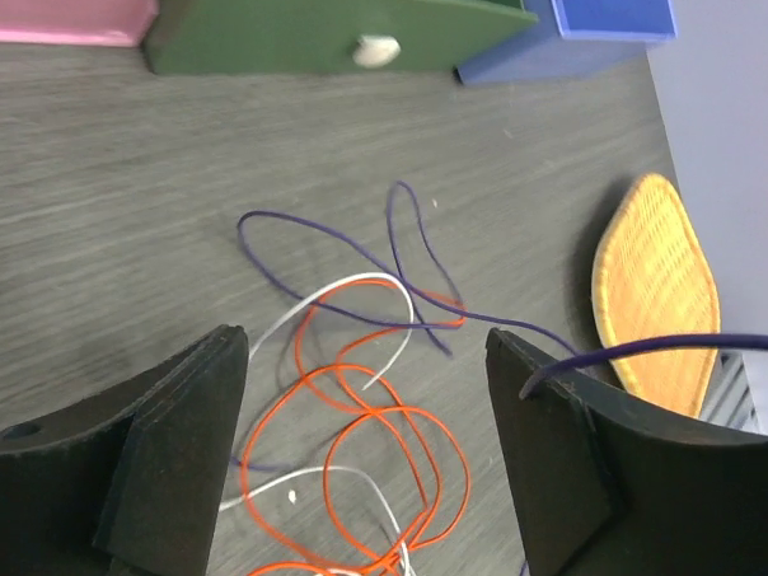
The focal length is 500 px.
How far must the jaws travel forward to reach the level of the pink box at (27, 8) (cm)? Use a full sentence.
Along the gripper's pointing direction, the pink box at (27, 8) lies ahead of the fingertips by 8.5 cm.
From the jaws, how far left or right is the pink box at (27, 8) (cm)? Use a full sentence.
The horizontal offset in the image from the tool tip to the pink box at (27, 8) is 10.7 cm to the left.
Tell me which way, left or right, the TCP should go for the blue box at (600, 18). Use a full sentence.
Relative to the gripper, the blue box at (600, 18) is on the right.
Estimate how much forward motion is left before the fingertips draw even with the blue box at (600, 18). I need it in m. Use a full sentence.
Projected onto the approach axis, the distance from the fingertips to the blue box at (600, 18) comes to 0.321 m.
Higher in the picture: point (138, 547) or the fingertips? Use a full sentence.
In the picture, the fingertips appear higher than point (138, 547).
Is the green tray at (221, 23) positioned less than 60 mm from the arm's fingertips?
no
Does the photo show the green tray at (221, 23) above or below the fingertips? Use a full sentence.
The green tray at (221, 23) appears above the fingertips in the photo.
